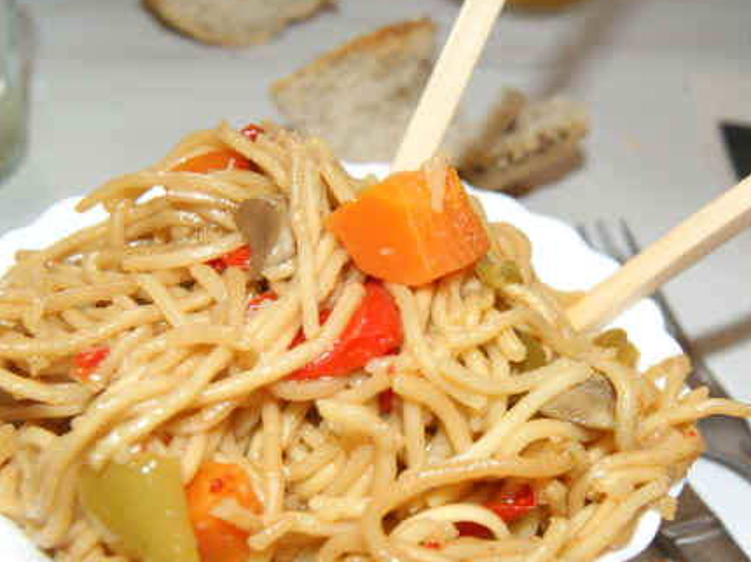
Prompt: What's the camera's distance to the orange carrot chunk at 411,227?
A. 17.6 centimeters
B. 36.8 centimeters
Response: A.

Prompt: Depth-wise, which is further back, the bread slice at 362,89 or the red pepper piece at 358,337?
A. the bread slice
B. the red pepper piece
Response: A.

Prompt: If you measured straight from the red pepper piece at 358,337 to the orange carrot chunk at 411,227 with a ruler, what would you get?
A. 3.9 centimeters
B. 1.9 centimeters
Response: B.

